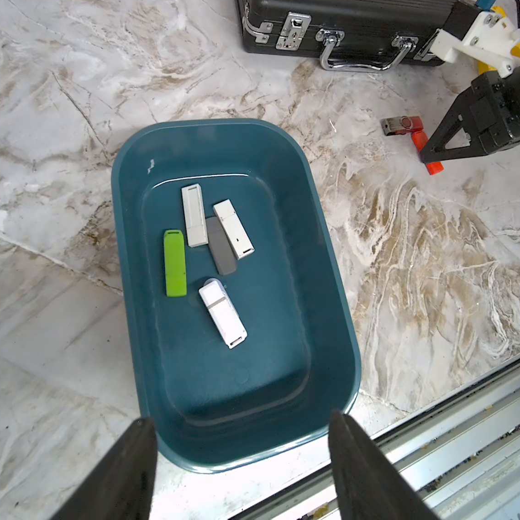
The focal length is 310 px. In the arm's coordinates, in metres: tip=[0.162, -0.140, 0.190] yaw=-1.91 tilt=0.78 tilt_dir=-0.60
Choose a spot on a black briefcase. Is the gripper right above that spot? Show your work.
Black briefcase: at (357, 20)
Spot straight below the gripper: (193, 378)
Gap right in the picture ≈ 0.162 m
Gap up in the picture ≈ 0.352 m
Picture right, in the arm's axes = (cos(yaw), sin(yaw)) = (cos(-1.91), sin(-1.91)) = (-0.333, -0.943)
Picture up, in the arm's axes = (-sin(yaw), cos(yaw)) = (0.943, -0.333)
Move = gap right * picture right + gap up * picture up = 0.162 * (-0.333, -0.943) + 0.352 * (0.943, -0.333) = (0.278, -0.270) m
Goal = tip + move = (0.162, -0.140) + (0.278, -0.270) = (0.440, -0.410) m
Distance to move = sqrt(0.278^2 + (-0.270)^2) = 0.388 m
Lined up (within 0.02 m)? 0.388 >= 0.02, so no
